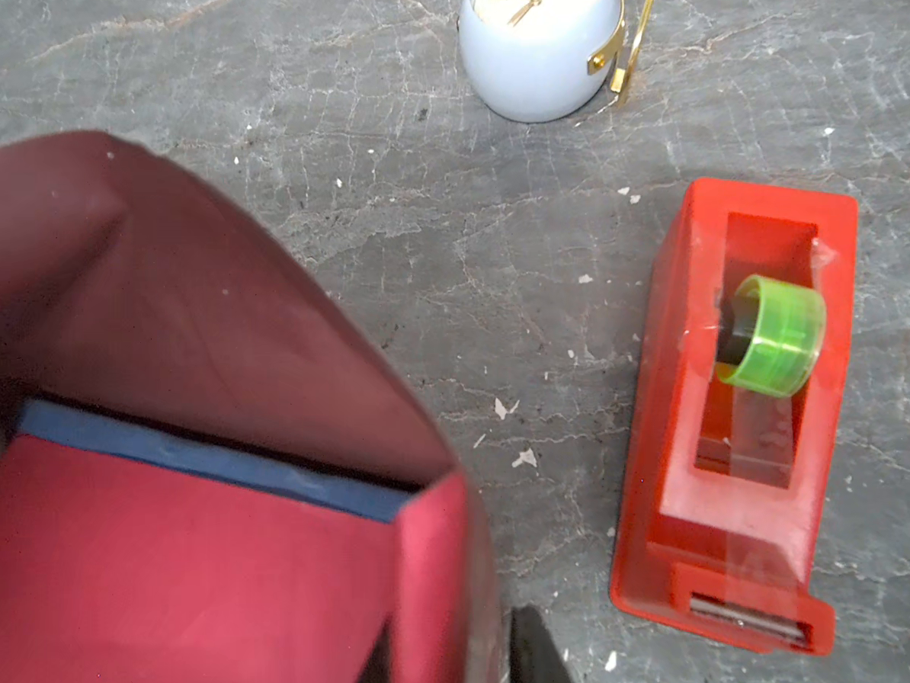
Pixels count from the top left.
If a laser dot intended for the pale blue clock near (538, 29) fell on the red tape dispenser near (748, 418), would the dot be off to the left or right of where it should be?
Right.

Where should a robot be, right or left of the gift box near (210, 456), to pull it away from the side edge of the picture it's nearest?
Right.

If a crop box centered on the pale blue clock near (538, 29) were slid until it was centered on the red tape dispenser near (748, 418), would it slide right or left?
Right.

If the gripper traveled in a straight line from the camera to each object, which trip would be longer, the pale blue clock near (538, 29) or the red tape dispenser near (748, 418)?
The pale blue clock.

